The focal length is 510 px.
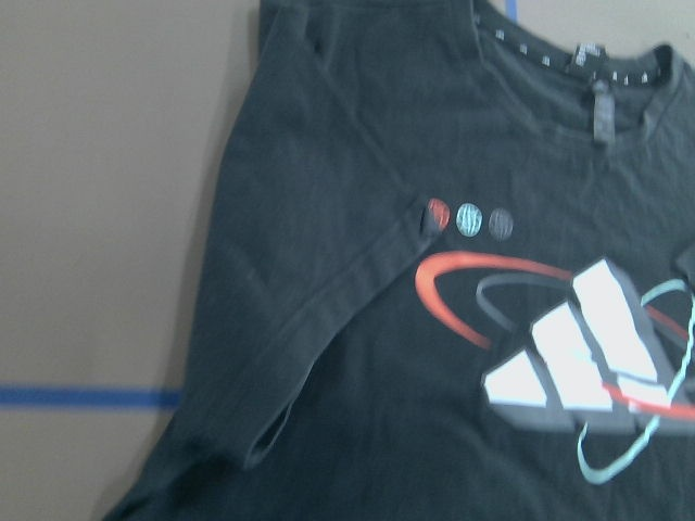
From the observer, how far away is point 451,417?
29.1cm

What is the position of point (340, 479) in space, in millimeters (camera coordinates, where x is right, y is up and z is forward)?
(-4, -114, 267)

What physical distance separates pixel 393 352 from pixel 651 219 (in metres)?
0.23

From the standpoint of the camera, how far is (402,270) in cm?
29.9

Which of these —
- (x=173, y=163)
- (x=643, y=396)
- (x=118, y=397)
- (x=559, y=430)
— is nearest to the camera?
(x=118, y=397)

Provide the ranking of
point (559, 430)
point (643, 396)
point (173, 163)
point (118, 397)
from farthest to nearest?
1. point (643, 396)
2. point (559, 430)
3. point (173, 163)
4. point (118, 397)

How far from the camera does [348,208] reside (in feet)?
0.97

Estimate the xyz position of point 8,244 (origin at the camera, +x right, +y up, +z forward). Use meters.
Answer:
(-0.162, 0.009, 0.239)

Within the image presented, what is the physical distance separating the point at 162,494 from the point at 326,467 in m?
0.08

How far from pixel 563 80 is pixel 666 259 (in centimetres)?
15.1

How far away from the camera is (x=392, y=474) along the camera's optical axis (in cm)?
27.5

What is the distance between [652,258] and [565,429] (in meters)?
0.14

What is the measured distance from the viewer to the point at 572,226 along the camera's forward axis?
0.35 m

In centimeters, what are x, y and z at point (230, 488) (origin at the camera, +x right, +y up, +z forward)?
(-5.8, -11.1, 24.9)

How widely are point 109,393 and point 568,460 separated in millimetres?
263

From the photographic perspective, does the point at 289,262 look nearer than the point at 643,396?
Yes

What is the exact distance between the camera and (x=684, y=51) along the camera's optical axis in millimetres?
433

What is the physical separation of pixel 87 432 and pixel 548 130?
1.107 feet

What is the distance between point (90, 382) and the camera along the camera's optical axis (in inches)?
9.33

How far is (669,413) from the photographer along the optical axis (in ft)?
1.10

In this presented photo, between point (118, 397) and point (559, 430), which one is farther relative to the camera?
point (559, 430)

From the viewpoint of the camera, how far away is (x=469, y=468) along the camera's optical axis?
28.6 cm

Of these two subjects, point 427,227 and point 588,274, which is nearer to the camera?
point 427,227
